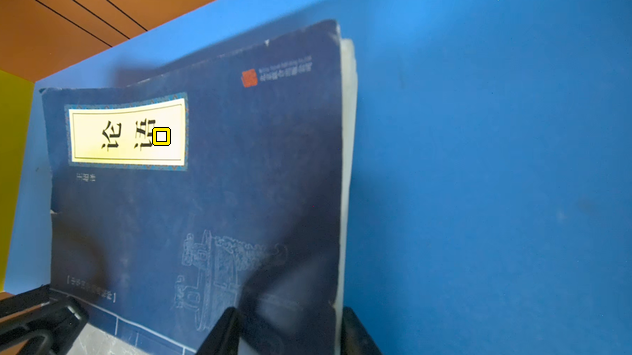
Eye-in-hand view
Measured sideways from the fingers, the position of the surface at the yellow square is 6 centimetres left.
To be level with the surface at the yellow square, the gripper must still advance 5 centimetres.
